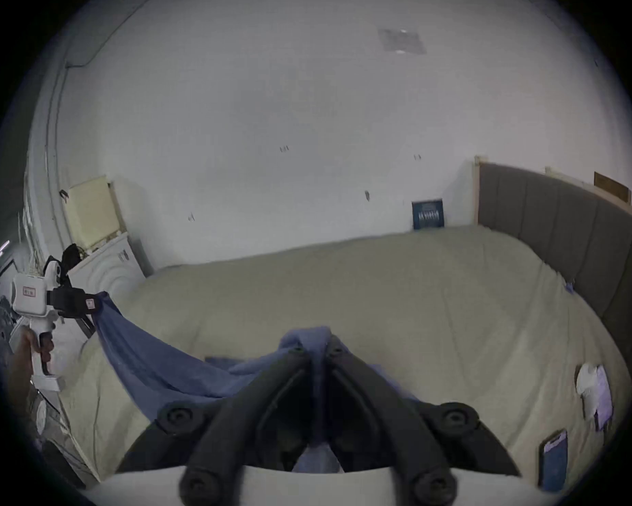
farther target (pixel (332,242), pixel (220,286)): pixel (332,242)
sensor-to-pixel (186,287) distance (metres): 0.775
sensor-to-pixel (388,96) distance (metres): 0.653
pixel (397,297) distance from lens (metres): 0.474
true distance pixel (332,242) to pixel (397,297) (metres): 0.498
